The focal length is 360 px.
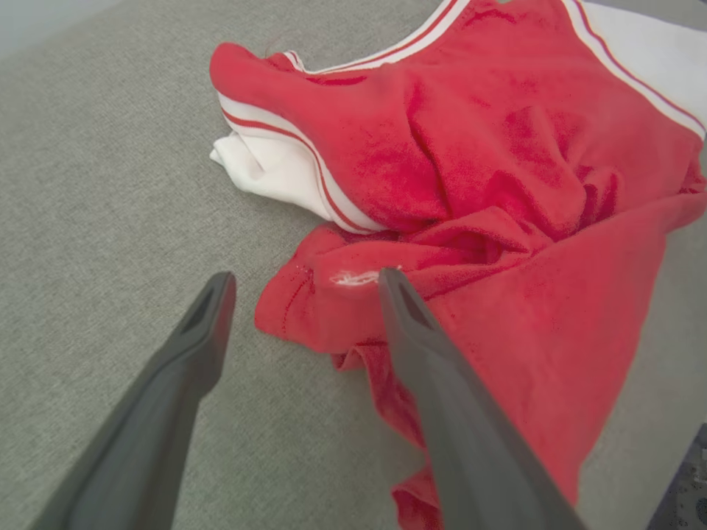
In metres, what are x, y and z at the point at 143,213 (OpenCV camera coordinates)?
(-0.112, -0.027, 0.181)

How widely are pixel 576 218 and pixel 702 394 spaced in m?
0.141

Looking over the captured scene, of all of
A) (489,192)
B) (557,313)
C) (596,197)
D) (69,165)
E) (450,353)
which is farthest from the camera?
(69,165)

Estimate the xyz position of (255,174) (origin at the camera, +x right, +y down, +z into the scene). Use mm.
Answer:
(-49, -45, 175)

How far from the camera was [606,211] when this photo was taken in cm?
16.9

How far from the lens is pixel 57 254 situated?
6.62 inches

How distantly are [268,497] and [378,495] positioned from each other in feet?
0.149

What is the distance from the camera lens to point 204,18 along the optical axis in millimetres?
255

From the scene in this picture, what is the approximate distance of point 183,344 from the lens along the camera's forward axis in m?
0.074

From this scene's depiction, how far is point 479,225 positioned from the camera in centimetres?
13.2

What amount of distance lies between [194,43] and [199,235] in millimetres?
160

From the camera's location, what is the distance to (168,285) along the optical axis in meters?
0.168

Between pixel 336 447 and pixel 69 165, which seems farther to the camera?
pixel 69 165

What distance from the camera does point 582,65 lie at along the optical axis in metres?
0.231

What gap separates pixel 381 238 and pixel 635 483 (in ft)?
0.536

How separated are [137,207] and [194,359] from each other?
14.7cm

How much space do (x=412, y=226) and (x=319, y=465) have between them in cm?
10.8

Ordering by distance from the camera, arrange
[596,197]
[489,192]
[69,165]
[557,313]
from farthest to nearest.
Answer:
[69,165] > [596,197] > [489,192] > [557,313]

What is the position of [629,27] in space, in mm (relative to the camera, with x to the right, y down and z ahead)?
(216, -186, 280)

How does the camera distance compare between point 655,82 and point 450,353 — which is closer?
point 450,353

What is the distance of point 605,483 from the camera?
168 mm

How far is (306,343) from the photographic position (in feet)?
0.518

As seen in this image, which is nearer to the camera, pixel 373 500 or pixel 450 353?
pixel 450 353
